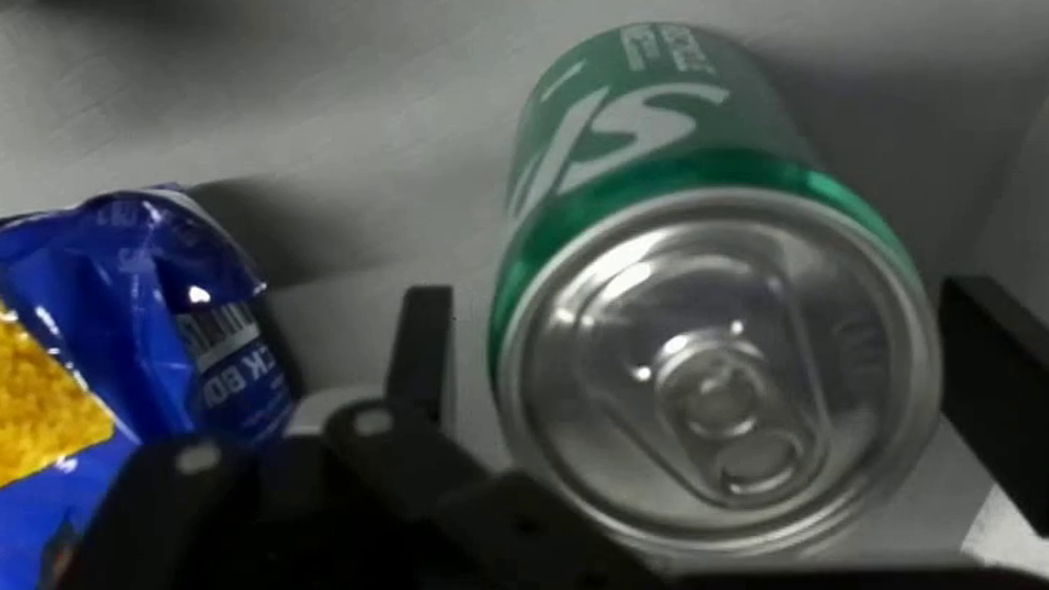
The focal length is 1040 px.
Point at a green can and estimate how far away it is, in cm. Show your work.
Pixel: (713, 329)
Edge pixels: (512, 449), (840, 184)
Size in the image = √((840 − 512)² + (449 − 184)²) = 422 px
Physical size ≈ 5.4 cm
Depth = focal length × physical size ÷ size in the image = 1040 × 5.4 ÷ 422 = 13.3 cm
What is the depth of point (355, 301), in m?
0.241
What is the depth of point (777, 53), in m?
0.216
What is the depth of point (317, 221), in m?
0.234
